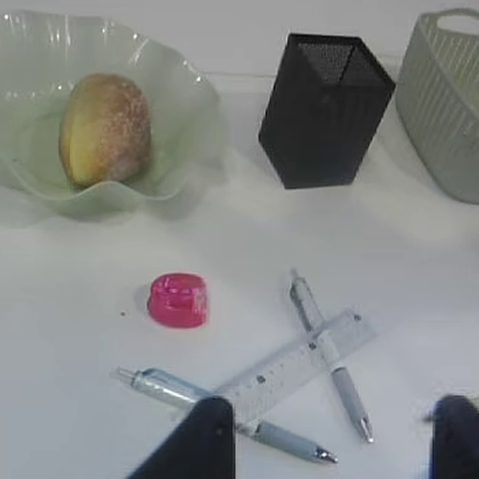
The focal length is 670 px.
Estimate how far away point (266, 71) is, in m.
0.71
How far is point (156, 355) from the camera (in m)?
0.45
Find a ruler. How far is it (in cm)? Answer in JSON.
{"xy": [289, 368], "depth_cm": 45.8}
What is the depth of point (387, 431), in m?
0.46
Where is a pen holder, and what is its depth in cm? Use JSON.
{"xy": [331, 91], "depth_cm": 53.1}
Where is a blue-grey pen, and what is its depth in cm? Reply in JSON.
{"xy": [301, 296], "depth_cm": 51.0}
